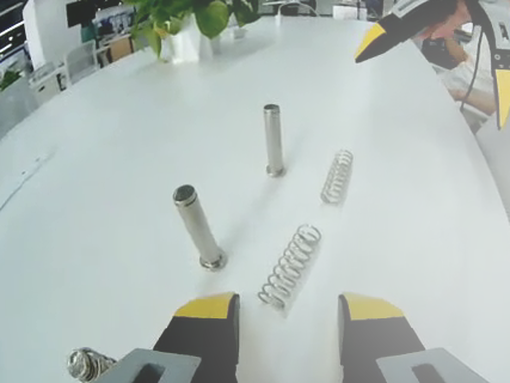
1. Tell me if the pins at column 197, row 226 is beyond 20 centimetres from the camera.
No
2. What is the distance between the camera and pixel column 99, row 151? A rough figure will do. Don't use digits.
Twenty-eight centimetres
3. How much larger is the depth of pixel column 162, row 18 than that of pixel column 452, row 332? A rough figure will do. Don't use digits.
Thirty-six centimetres
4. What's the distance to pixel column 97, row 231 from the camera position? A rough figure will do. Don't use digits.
Eighteen centimetres
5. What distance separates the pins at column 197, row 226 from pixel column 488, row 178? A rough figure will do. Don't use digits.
Twenty-six centimetres
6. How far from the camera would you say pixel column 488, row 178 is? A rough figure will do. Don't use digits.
Seventeen centimetres
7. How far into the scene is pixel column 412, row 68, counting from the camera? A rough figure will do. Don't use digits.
Forty-two centimetres
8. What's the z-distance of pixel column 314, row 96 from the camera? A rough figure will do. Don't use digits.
Thirty-two centimetres
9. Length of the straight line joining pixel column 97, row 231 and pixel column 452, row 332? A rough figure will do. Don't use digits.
Twenty-six centimetres
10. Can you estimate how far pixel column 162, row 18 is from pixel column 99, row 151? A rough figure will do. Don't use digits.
Thirty-eight centimetres
